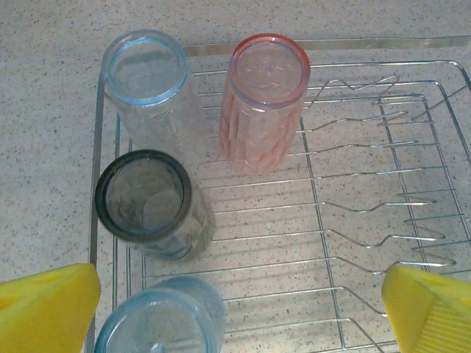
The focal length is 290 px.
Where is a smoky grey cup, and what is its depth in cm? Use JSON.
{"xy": [143, 197], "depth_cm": 18.0}
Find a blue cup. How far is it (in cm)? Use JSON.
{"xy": [158, 323], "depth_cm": 15.5}
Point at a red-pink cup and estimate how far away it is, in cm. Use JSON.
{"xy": [263, 99], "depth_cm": 20.7}
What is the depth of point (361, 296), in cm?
31.9
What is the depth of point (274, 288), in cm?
31.8
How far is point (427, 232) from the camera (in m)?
0.345
